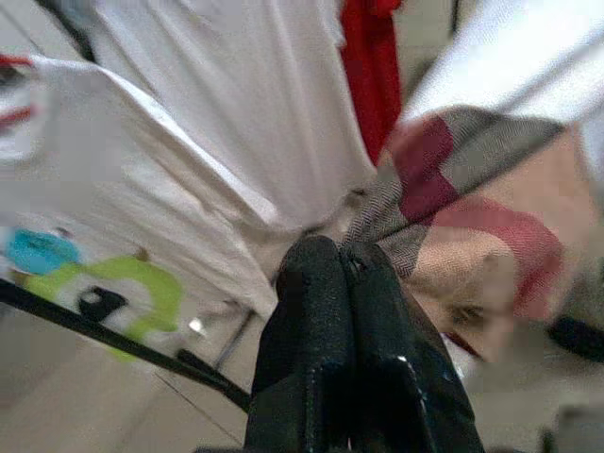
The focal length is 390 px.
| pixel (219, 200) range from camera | 0.520 meters |
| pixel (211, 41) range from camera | 0.608 meters |
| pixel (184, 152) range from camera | 0.442 meters |
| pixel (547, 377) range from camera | 0.849 meters |
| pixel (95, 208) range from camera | 0.522 meters |
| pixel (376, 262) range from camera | 0.080 meters |
